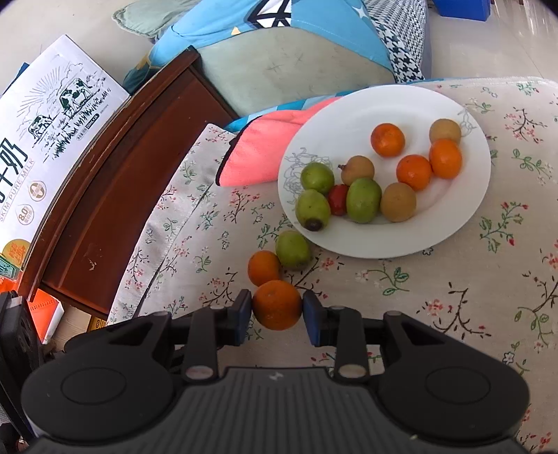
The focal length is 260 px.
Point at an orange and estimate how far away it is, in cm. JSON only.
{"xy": [276, 301], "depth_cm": 12.9}
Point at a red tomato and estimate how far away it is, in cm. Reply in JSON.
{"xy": [338, 194], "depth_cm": 20.6}
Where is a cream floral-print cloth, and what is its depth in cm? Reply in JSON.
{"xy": [485, 286], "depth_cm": 12.7}
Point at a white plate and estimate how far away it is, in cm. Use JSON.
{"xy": [338, 133], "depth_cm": 26.0}
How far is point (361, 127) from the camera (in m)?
0.248
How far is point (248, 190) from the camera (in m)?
0.318
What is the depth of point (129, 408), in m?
0.039
